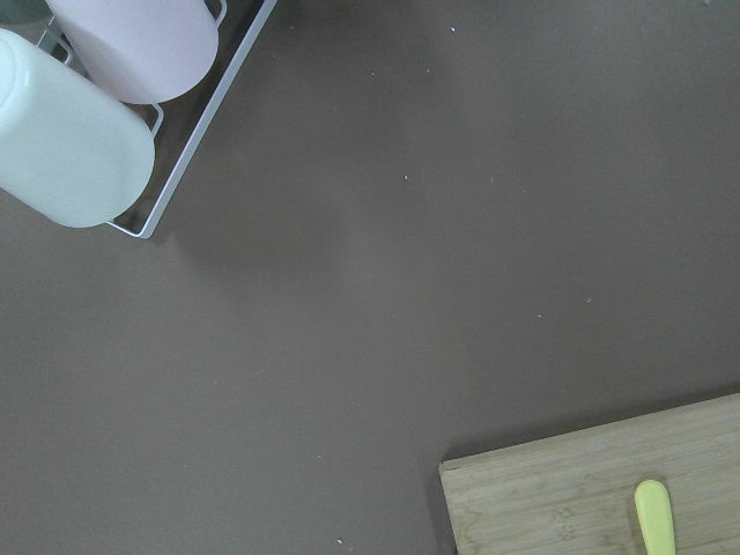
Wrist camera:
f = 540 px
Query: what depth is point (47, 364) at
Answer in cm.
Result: About 38.0 centimetres from the camera.
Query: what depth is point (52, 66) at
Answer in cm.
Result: About 23.8 centimetres from the camera.
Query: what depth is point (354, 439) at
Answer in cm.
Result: About 37.5 centimetres from the camera.
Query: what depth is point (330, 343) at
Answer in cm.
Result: About 37.8 centimetres from the camera.
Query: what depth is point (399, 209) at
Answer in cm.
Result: About 38.0 centimetres from the camera.
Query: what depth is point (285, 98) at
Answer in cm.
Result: About 38.3 centimetres from the camera.
